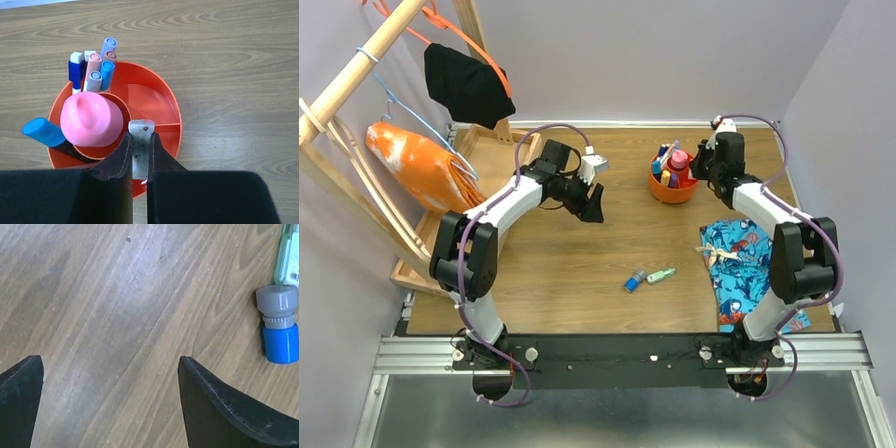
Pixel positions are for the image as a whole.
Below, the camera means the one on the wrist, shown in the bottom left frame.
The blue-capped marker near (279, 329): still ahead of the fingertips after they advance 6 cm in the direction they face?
yes

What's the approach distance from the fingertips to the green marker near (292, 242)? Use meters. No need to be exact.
0.16 m

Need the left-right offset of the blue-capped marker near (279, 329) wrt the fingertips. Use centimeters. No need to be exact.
right 14 cm

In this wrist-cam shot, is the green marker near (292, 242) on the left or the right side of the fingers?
right

